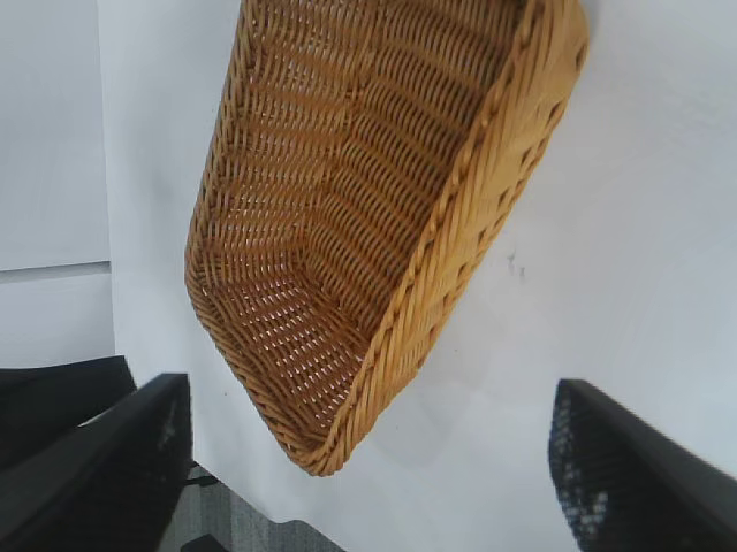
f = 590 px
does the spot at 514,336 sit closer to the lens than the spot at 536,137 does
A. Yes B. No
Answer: B
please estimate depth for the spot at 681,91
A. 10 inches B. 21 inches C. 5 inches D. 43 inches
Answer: A
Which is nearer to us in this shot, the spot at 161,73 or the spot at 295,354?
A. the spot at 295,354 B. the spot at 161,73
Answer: A
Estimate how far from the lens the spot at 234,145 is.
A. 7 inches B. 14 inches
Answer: B
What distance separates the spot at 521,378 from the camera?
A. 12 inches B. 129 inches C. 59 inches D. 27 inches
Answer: A
